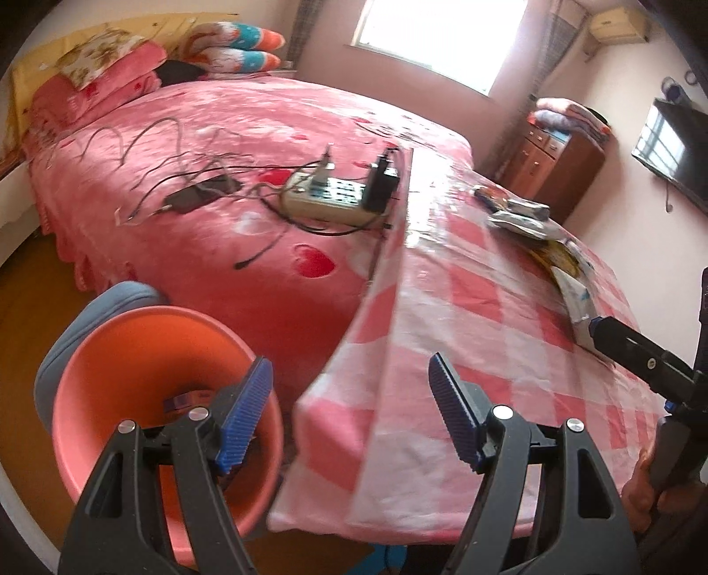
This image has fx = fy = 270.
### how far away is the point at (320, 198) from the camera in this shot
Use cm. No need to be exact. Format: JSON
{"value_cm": 39}

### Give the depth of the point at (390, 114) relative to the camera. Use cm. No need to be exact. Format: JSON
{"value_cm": 117}

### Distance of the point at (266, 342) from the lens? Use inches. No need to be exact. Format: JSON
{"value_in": 11}

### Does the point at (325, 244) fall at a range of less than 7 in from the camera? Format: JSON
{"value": false}

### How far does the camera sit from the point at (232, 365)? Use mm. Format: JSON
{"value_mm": 234}

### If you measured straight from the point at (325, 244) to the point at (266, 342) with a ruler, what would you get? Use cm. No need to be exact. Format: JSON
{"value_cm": 14}

